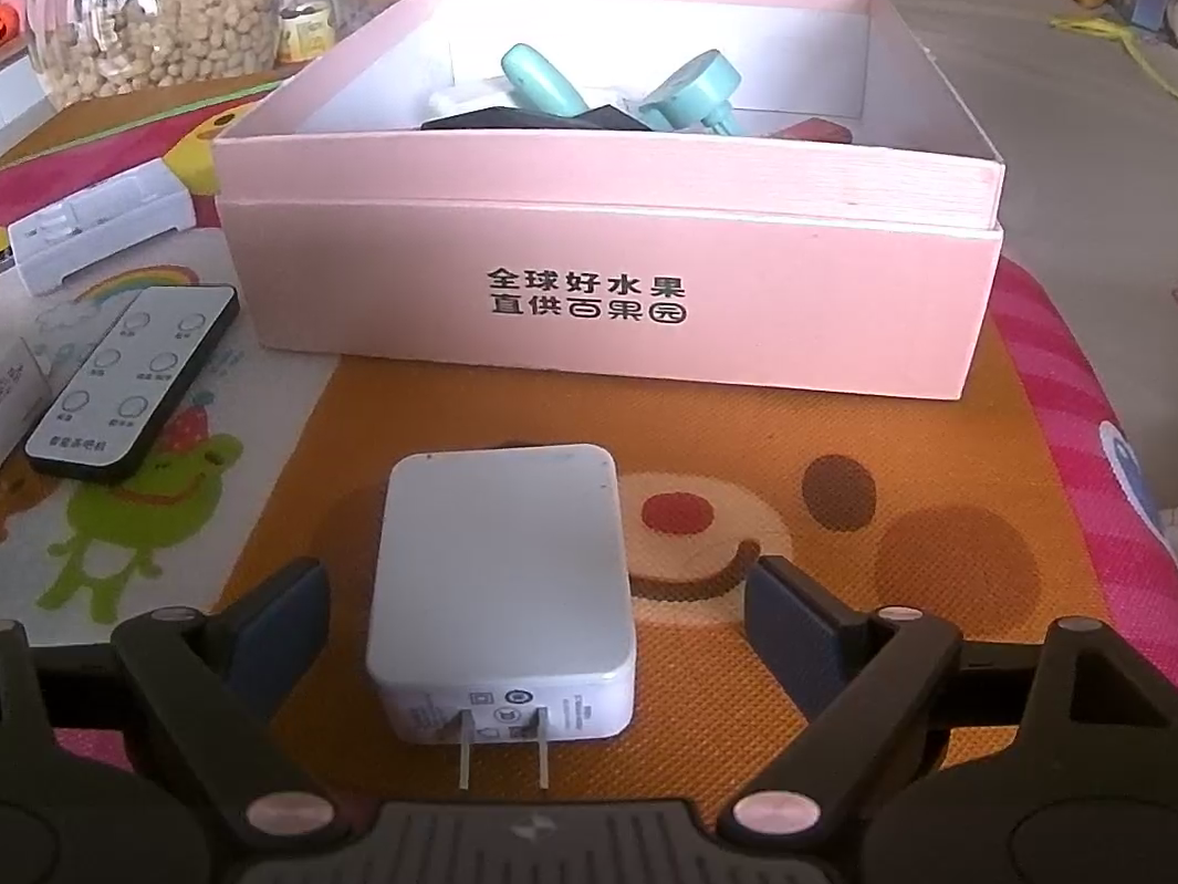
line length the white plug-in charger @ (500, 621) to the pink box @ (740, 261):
4 inches
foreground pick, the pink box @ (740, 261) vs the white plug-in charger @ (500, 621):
the white plug-in charger
